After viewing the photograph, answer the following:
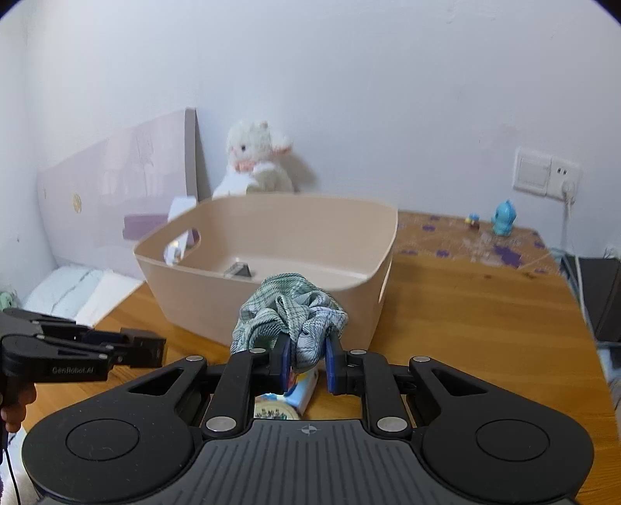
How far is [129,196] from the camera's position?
2.711 feet

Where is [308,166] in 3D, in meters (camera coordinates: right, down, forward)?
(0.004, -0.255, 0.665)

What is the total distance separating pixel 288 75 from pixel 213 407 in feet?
2.248

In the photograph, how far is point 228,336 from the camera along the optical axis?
0.996 ft

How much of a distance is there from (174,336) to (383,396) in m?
0.355

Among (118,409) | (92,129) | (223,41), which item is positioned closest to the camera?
(118,409)

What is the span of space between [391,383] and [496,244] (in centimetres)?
53.6

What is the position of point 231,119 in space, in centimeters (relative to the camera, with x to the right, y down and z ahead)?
(-19.4, -39.7, 66.0)

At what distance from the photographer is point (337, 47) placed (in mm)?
478

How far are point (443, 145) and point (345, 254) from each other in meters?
0.350

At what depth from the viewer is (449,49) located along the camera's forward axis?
397 mm

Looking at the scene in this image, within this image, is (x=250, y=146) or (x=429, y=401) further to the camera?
(x=250, y=146)

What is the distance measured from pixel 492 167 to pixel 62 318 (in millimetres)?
755

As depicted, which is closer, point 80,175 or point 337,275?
point 337,275

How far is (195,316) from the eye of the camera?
0.308 metres

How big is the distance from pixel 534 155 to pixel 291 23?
0.603 metres

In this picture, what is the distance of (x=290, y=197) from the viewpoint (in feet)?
1.340

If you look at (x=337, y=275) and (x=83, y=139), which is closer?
(x=337, y=275)

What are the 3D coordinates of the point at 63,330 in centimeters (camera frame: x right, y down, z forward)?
(-23.7, 5.6, 20.5)

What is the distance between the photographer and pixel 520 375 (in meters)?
0.242

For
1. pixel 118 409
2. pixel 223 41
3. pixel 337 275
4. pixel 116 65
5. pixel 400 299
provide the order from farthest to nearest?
pixel 116 65 > pixel 223 41 > pixel 337 275 > pixel 400 299 > pixel 118 409

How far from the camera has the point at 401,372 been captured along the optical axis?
88mm

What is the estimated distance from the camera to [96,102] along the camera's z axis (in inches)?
30.24
